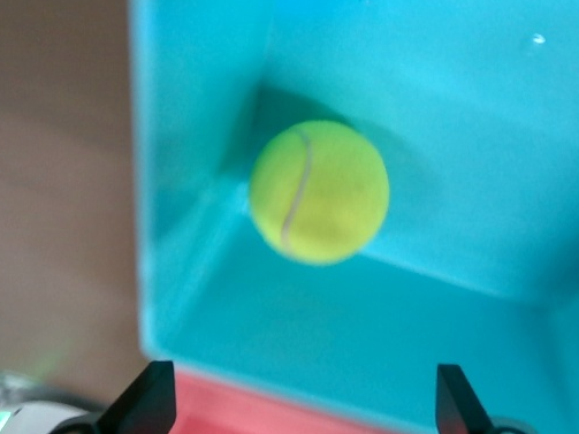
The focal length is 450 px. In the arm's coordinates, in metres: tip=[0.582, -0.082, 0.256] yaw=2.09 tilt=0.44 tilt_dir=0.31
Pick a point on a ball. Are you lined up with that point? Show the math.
Ball: at (319, 192)
Spot straight below the gripper: (331, 245)
Error right in the image ≈ -0.007 m
Error up in the image ≈ 0.027 m
Image right, in the arm's axes = (cos(yaw), sin(yaw)) = (cos(2.09), sin(2.09)) = (-0.496, 0.868)
Image up, in the arm's axes = (-sin(yaw), cos(yaw)) = (-0.868, -0.496)
Move = error right × image right + error up × image up = -0.007 × (-0.496, 0.868) + 0.027 × (-0.868, -0.496) = (-0.020, -0.019) m
Target = tip + move = (0.582, -0.082) + (-0.020, -0.019) = (0.562, -0.101) m
Length of the move = √((-0.020)² + (-0.019)²) = 0.028 m
Lined up (within 0.02 m)? 0.028 ≥ 0.02, so no
